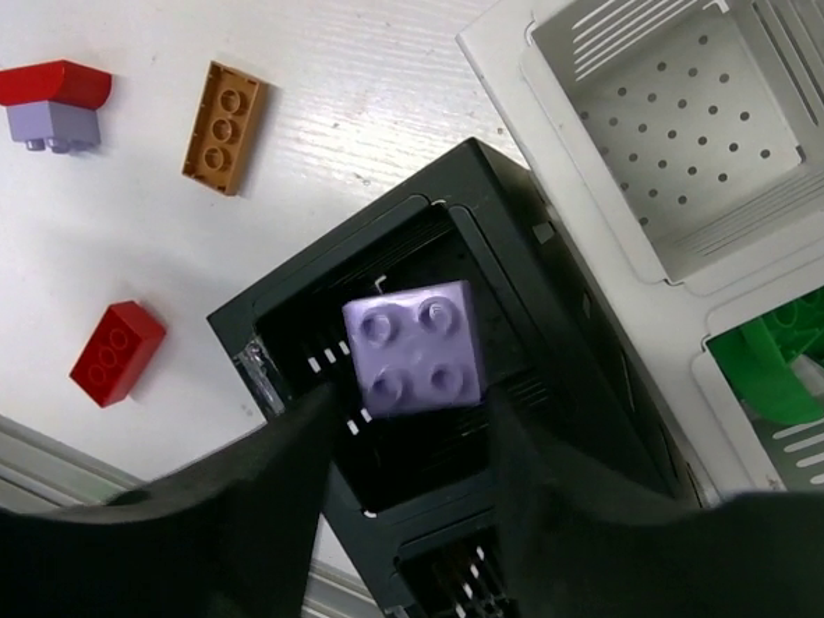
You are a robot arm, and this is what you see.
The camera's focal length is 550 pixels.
Which way, left or right in the image, would the red lego at pixel (126, 341) be shoved if the light purple lego at pixel (413, 338) were pushed straight into it?
left

If the light purple lego at pixel (413, 338) is struck on the side facing away from the red lego at pixel (126, 341), which way does it get knocked from the camera's view, right or left?
left

Would a camera move just long enough to touch the red lego at pixel (126, 341) be too short to touch the light purple lego at pixel (413, 338)?
no

Would the light purple lego at pixel (413, 338) lead if the red lego at pixel (126, 341) and the light purple lego at pixel (413, 338) got reeled in toward the camera together?
yes

